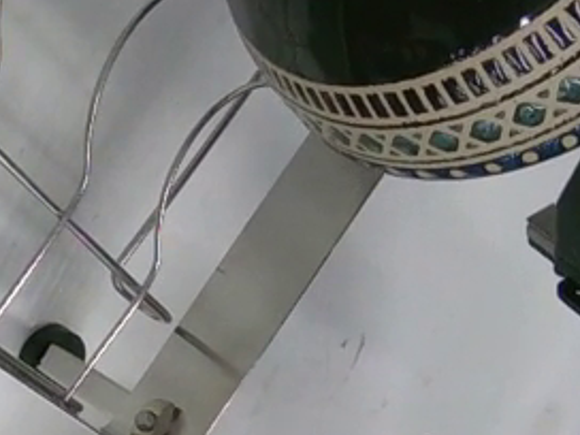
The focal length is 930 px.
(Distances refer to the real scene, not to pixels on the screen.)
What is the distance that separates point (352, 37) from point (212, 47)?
13.0 centimetres

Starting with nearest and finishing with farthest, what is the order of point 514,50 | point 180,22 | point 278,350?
point 514,50, point 180,22, point 278,350

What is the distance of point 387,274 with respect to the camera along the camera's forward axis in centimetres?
42.6

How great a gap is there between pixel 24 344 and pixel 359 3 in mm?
157

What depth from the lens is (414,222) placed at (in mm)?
430

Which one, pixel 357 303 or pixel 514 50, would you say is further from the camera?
pixel 357 303

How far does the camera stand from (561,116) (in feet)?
0.574

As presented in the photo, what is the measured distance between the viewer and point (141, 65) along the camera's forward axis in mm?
276

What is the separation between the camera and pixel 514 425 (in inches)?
24.46

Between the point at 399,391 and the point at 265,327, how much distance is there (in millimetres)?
247

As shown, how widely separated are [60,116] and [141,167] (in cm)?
3.7

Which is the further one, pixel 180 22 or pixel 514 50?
pixel 180 22

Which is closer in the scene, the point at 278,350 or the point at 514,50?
the point at 514,50

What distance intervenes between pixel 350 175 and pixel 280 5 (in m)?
0.080

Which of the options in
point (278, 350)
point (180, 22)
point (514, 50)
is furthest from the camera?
point (278, 350)

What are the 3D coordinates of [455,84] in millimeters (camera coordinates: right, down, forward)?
(28, -23, 171)

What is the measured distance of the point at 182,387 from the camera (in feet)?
0.799

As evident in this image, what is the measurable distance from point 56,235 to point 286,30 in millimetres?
112

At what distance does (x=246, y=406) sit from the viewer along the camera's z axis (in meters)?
0.377

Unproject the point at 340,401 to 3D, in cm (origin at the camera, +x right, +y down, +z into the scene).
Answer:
(2.3, 8.6, 43.3)

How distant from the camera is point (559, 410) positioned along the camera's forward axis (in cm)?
67.9

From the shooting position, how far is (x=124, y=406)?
9.73 inches

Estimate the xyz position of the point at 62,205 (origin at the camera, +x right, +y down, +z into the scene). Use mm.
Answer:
(-67, -4, 270)
